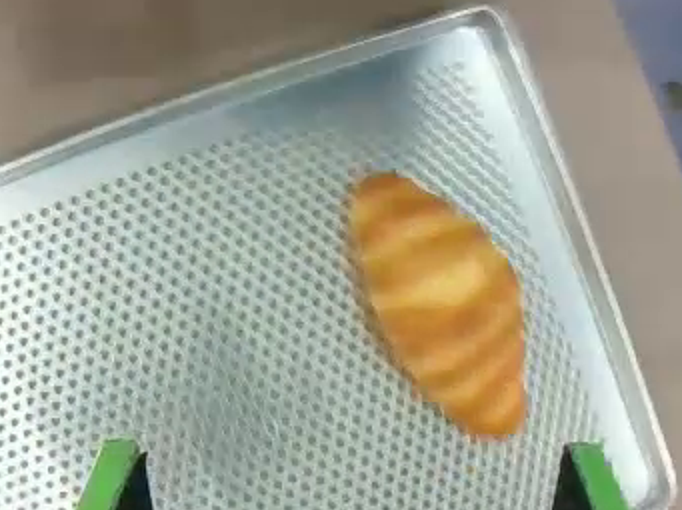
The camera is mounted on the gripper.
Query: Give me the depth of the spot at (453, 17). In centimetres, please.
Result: approximately 37.0 cm
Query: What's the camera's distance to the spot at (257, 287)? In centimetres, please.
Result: approximately 35.3 cm
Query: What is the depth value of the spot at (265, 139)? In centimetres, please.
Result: approximately 35.9 cm
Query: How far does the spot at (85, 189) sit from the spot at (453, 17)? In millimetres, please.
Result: approximately 210 mm
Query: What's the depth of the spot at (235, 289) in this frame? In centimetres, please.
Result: approximately 35.1 cm
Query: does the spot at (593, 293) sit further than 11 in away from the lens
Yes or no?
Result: yes
